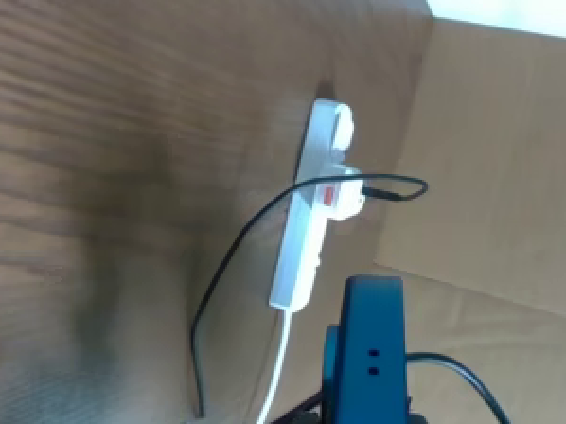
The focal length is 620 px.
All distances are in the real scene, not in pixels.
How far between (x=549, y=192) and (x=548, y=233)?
6.3 cm

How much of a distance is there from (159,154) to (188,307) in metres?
0.132

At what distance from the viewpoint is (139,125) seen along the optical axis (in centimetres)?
35.1

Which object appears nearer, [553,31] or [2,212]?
[2,212]

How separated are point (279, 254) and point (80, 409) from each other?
0.874 ft

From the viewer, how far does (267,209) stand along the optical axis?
54.4 centimetres

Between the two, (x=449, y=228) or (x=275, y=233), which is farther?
(x=449, y=228)

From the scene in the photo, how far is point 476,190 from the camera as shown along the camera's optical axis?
937 mm

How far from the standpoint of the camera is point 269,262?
1.921ft

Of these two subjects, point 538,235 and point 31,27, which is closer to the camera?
point 31,27

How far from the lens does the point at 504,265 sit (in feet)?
3.011

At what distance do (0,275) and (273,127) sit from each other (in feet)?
0.898

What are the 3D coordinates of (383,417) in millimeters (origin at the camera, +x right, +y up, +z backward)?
(13, -27, -78)

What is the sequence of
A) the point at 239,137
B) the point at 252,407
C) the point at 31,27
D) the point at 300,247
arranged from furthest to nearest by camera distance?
the point at 252,407
the point at 300,247
the point at 239,137
the point at 31,27

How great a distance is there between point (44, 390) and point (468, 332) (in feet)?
2.428

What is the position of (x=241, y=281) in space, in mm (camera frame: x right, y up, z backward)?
(-34, -59, -535)

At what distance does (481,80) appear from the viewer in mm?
936

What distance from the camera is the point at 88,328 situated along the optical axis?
0.354 meters

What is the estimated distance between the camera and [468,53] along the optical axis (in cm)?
94.5

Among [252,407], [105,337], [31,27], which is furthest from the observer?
[252,407]

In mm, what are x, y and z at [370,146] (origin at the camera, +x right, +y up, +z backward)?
(117, 86, -809)

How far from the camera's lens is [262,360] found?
0.631 m

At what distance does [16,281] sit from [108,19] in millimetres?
130
